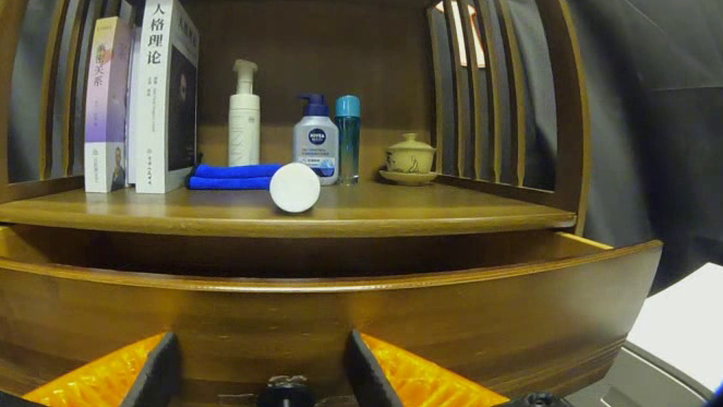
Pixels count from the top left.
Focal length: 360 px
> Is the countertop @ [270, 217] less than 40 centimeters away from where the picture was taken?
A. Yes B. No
A. Yes
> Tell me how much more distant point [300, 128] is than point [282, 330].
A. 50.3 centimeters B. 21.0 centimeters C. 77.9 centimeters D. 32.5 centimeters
D. 32.5 centimeters
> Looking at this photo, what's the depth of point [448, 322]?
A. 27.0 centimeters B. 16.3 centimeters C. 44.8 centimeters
B. 16.3 centimeters
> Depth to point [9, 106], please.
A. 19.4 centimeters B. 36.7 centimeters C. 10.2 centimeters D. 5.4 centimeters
A. 19.4 centimeters
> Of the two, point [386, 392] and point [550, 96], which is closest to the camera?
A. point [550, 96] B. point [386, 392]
B. point [386, 392]
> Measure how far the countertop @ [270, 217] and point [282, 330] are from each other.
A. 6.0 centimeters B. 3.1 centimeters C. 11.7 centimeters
C. 11.7 centimeters
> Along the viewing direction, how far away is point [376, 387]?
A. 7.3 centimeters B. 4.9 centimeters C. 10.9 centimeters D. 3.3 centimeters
C. 10.9 centimeters
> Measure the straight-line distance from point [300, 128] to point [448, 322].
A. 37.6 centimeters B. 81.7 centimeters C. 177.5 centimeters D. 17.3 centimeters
A. 37.6 centimeters
